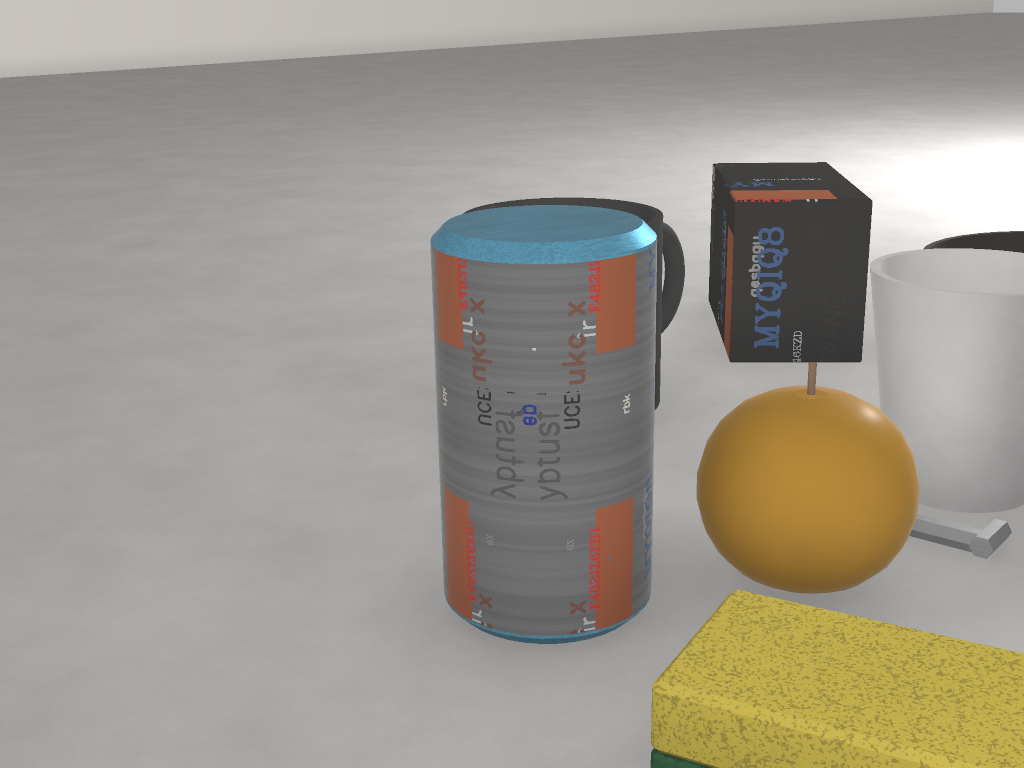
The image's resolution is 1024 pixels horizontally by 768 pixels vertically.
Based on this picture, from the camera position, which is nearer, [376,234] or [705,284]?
[705,284]

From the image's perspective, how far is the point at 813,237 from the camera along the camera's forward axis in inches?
24.61

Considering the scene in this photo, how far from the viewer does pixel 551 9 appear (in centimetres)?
360.9

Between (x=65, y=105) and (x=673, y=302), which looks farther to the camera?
(x=65, y=105)

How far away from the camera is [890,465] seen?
38.1 centimetres

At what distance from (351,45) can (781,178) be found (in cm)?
269.0

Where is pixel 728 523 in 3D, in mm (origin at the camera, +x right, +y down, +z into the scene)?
(66, 43, 390)

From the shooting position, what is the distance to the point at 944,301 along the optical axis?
1.432 ft

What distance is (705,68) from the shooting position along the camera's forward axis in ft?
8.35

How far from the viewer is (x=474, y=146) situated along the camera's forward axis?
1.47 m

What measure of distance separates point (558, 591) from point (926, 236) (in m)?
0.66

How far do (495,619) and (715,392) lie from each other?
0.26m

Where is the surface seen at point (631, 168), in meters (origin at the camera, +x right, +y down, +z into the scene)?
(0.121, -0.218, 1.287)

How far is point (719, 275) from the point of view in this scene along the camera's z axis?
700 mm

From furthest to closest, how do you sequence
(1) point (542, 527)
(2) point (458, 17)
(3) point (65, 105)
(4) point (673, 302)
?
(2) point (458, 17)
(3) point (65, 105)
(4) point (673, 302)
(1) point (542, 527)

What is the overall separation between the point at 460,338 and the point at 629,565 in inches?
3.39

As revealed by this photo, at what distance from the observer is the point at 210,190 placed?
120.4cm
